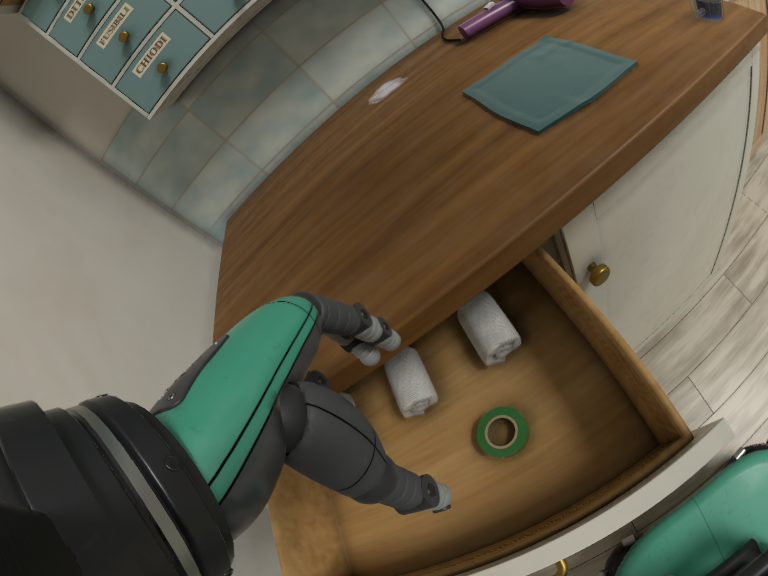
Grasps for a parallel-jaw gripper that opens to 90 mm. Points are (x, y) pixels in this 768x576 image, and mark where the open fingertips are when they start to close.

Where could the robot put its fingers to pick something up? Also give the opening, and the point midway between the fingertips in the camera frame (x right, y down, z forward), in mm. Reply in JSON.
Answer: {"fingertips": [[492, 464], [516, 400]], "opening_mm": 84, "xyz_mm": [146, 174, 358]}

